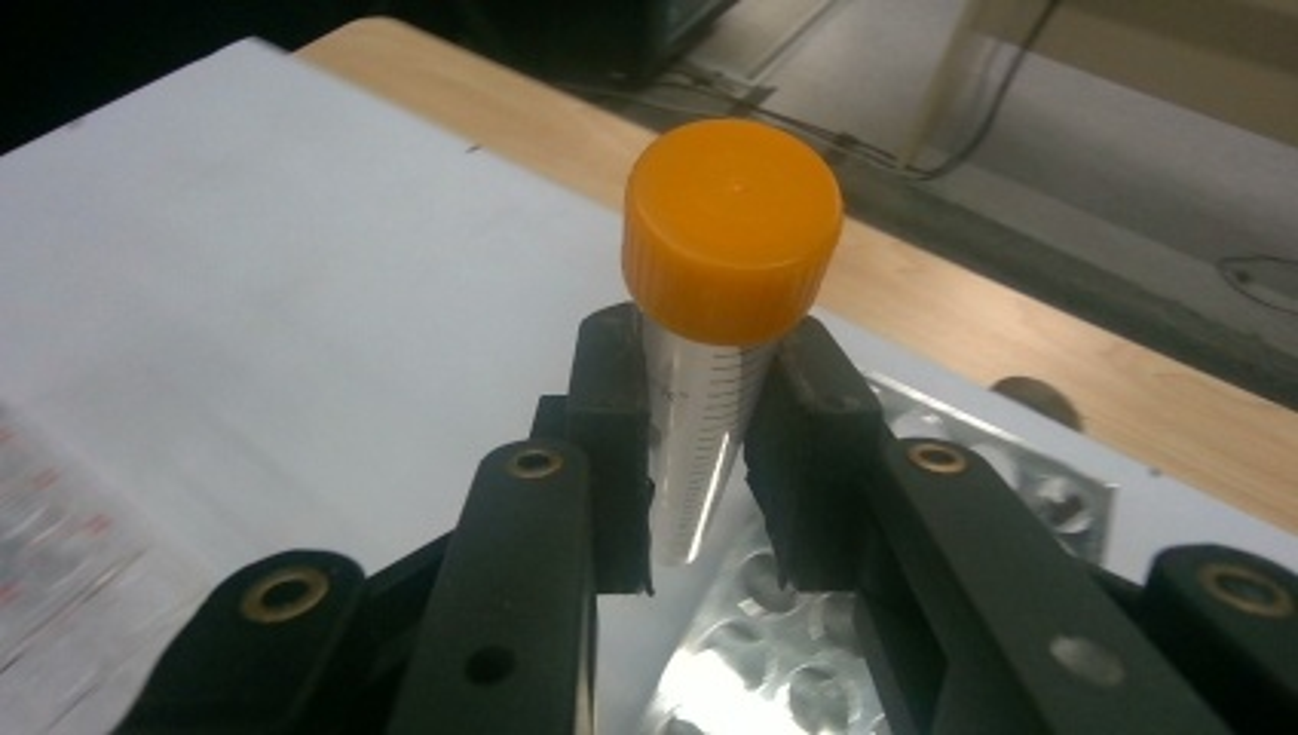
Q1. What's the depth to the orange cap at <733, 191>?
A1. 56mm

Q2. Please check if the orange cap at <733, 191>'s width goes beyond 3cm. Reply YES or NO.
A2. NO

